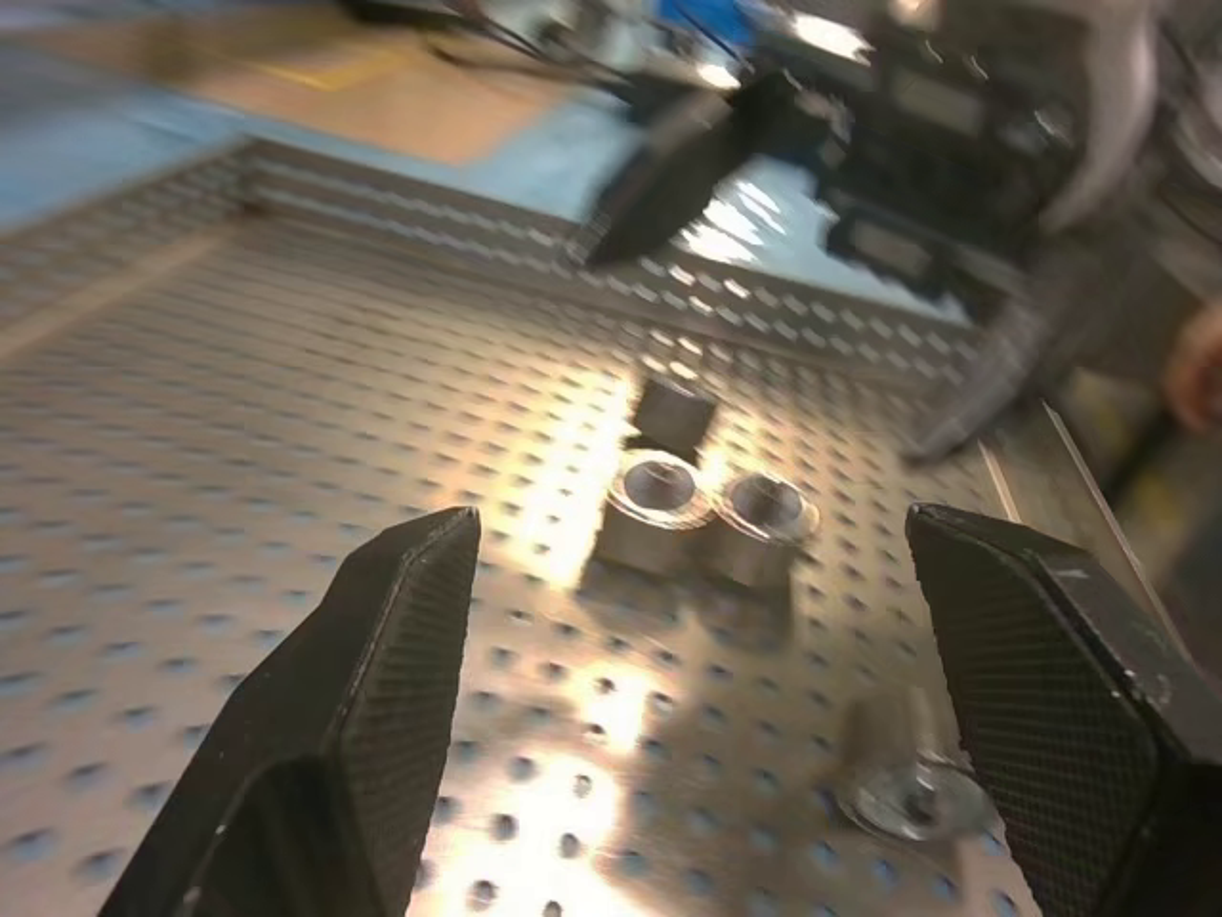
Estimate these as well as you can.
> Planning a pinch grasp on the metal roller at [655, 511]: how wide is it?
around 0.03 m
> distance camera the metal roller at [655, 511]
around 0.24 m
